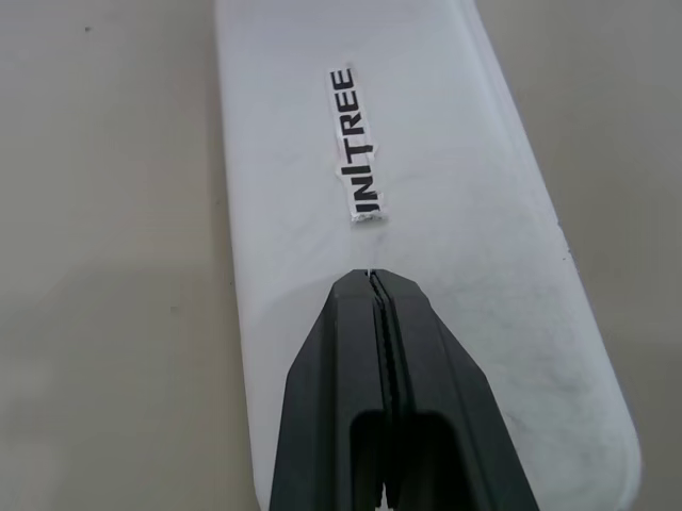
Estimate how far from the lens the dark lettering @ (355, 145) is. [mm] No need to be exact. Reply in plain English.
It's roughly 110 mm from the lens.
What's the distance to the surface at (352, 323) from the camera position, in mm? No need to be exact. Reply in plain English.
About 69 mm from the camera.
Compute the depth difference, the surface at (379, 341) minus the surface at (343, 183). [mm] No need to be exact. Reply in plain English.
-40 mm.
